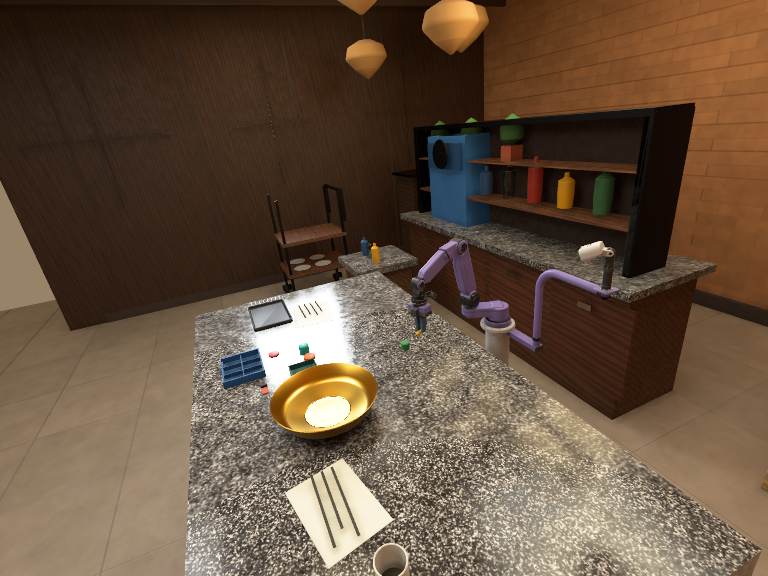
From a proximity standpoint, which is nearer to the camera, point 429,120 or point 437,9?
point 437,9

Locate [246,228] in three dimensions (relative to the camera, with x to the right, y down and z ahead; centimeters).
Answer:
(-184.3, -79.8, 522.4)

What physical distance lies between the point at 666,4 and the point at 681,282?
292.6cm

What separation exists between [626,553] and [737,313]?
3756mm

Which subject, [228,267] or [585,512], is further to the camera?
[228,267]

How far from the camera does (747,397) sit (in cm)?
263.2

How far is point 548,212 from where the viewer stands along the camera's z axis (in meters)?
2.801

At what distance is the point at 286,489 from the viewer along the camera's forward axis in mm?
1182

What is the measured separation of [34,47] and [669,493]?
5.893 meters

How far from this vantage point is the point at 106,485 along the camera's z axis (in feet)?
8.167

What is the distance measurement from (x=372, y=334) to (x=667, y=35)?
13.140 ft

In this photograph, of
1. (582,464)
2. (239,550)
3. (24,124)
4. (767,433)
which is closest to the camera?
(239,550)

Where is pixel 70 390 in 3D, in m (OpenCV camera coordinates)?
(-2.859, 0.935, 3.555)

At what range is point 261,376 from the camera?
1.743 metres

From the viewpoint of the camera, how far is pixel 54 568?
201.7cm

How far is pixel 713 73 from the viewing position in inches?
131.11

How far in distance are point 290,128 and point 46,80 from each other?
248.2cm

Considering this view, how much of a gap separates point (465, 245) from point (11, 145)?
4.984 metres

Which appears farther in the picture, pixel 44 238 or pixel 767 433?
pixel 44 238

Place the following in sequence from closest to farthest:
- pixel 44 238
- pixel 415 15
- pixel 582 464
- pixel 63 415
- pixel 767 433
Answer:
1. pixel 582 464
2. pixel 767 433
3. pixel 63 415
4. pixel 44 238
5. pixel 415 15

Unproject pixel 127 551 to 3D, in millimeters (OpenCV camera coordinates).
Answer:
(-1357, 1394, 2062)

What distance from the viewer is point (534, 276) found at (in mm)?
2904

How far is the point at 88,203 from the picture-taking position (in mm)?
4452
